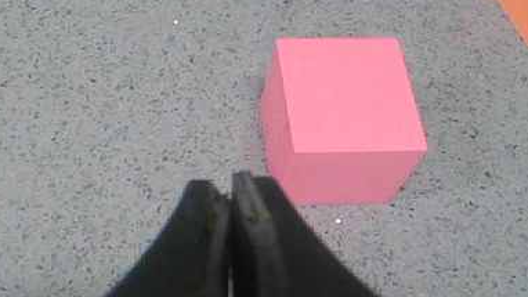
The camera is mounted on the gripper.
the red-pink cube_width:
7.9 cm
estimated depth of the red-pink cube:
29.5 cm
